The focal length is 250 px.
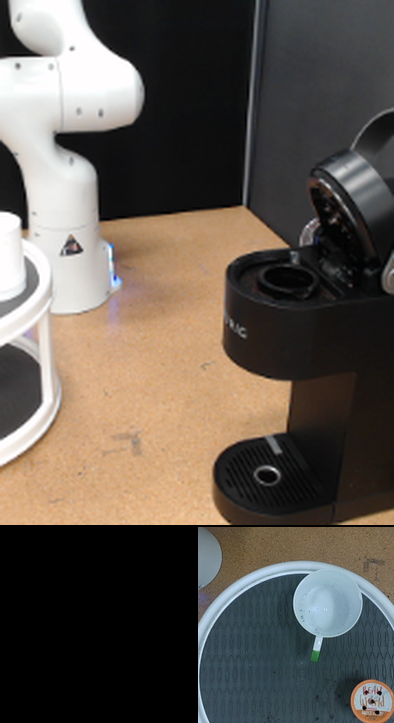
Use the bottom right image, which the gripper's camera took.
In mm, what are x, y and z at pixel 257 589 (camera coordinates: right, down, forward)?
(-53, -49, 347)

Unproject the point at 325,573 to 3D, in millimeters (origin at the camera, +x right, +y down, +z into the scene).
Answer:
(33, -58, 275)

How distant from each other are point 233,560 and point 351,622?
35.3 cm

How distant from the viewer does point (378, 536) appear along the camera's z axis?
0.525 metres

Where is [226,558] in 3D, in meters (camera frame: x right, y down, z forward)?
(-0.146, -0.140, 0.541)

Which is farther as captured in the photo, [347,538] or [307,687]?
[347,538]

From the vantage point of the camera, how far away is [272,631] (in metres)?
0.343

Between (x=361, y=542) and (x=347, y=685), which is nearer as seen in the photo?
(x=347, y=685)

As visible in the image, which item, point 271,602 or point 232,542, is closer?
point 271,602

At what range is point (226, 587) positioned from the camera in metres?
0.535

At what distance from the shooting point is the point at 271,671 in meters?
0.339

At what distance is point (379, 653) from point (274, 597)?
16.2cm

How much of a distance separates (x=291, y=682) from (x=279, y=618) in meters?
0.088

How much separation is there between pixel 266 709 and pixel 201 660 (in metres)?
0.108

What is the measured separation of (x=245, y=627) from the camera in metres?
0.345

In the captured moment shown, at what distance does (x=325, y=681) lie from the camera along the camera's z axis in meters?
0.333

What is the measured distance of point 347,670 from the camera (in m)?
0.333

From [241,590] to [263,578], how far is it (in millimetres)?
34

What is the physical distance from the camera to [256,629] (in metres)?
0.344

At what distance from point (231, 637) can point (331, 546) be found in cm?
30.7

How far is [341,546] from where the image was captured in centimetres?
52.8
